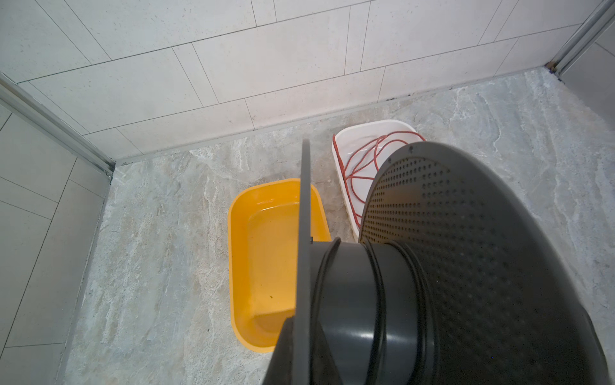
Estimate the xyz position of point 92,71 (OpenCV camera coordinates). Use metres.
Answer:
(-0.381, -0.233, 0.400)

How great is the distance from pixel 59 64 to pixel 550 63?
3.577 ft

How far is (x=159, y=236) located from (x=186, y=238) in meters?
0.06

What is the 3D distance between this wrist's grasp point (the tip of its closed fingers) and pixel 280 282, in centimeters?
29.2

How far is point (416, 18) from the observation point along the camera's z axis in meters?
0.42

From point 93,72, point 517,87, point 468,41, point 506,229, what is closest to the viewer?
point 506,229

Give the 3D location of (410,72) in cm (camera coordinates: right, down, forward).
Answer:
(27.4, -29.8, 51.8)

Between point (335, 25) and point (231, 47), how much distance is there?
20.1cm

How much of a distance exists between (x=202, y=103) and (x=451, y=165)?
0.53 meters

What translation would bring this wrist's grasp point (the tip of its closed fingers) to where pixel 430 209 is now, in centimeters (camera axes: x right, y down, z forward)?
(6.4, -4.9, 0.8)

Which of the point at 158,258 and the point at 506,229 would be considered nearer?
the point at 506,229

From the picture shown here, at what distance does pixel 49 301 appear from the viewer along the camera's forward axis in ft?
1.33

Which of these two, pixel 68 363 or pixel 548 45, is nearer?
pixel 68 363

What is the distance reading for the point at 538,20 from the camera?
0.47m

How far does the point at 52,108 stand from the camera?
0.44m

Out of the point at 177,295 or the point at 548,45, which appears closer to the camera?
the point at 177,295

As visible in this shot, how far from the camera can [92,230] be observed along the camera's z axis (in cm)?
50.9

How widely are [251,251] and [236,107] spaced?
1.059 ft

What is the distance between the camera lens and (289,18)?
15.25 inches

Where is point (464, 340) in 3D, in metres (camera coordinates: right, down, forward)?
(0.062, 0.047, 0.079)

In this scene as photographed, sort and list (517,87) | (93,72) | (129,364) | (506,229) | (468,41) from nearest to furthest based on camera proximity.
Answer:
(506,229) → (129,364) → (93,72) → (468,41) → (517,87)

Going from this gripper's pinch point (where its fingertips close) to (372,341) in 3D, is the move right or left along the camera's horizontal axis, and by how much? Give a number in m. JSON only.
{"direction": "right", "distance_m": 0.034}

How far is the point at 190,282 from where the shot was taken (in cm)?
39.5

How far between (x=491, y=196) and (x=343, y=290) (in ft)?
0.21

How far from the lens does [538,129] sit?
0.46 metres

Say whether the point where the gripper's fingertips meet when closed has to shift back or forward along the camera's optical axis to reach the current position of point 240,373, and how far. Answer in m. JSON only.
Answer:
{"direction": "forward", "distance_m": 0.233}

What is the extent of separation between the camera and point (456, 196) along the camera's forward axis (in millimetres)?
85
